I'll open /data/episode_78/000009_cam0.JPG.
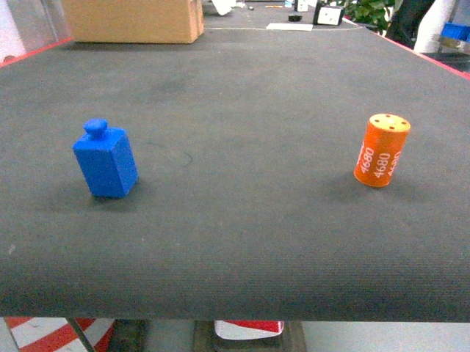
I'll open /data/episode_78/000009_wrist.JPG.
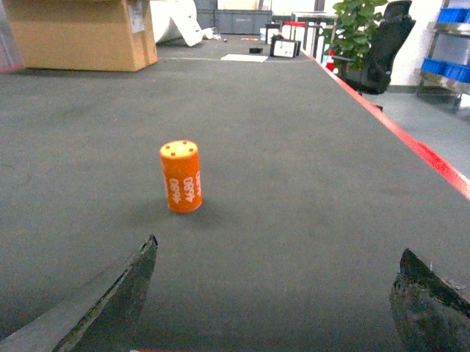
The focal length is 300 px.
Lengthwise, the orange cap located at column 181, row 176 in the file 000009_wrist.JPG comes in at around 92 millimetres.
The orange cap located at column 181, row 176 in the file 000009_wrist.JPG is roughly 42 millimetres across.
